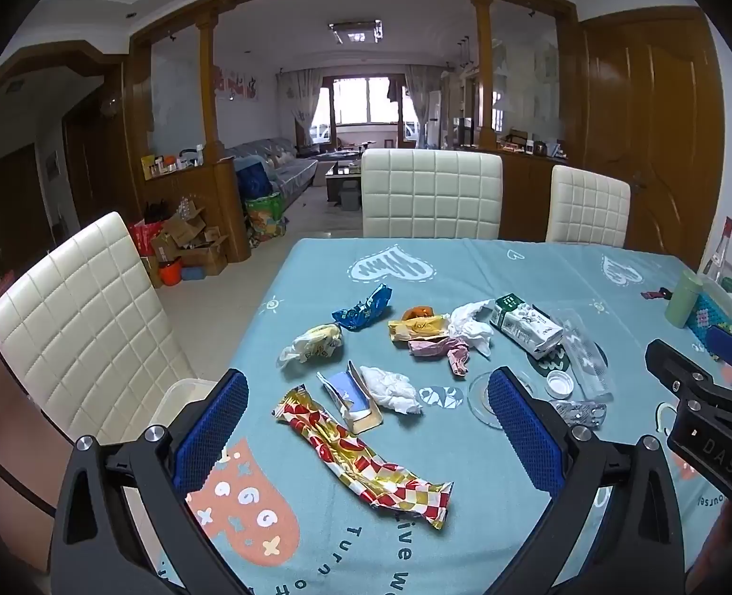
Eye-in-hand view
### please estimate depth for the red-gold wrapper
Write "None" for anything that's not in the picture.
24.4 cm

